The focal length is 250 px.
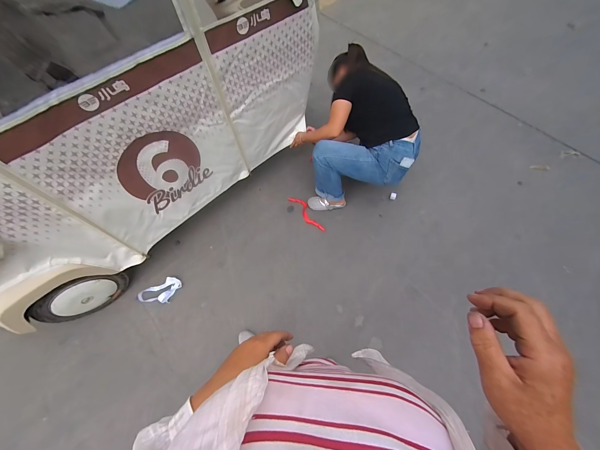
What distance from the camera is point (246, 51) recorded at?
102.3 centimetres

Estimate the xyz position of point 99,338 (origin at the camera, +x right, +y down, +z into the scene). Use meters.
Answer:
(-1.104, 0.623, 1.391)

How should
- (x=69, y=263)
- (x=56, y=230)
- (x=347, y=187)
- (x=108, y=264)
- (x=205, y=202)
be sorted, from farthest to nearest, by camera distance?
1. (x=347, y=187)
2. (x=205, y=202)
3. (x=108, y=264)
4. (x=69, y=263)
5. (x=56, y=230)

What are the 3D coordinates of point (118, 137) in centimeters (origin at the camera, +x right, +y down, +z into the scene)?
(-65.5, -31.6, 91.1)

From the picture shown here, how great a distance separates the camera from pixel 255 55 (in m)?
1.06

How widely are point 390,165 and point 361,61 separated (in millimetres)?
570

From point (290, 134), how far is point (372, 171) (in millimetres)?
571

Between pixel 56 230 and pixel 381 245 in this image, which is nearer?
pixel 56 230

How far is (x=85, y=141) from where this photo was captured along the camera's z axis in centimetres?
85.0

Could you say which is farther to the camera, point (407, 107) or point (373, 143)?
point (373, 143)

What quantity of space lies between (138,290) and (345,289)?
120.3cm

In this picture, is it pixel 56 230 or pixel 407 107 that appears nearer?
pixel 56 230

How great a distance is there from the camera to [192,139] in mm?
1115

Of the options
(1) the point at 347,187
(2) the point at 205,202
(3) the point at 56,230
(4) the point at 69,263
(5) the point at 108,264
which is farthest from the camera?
(1) the point at 347,187

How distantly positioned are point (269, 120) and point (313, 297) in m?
1.00

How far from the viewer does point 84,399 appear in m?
1.26

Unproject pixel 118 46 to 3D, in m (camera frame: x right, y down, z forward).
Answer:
(-0.964, -0.949, 1.344)

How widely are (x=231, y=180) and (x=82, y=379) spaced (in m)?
1.27

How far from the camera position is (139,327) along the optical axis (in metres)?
1.43

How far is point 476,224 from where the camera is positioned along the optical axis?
59.36 inches

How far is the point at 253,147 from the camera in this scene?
1.39 meters

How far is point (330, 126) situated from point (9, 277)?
1.52 metres

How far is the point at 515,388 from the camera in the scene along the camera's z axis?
223 mm
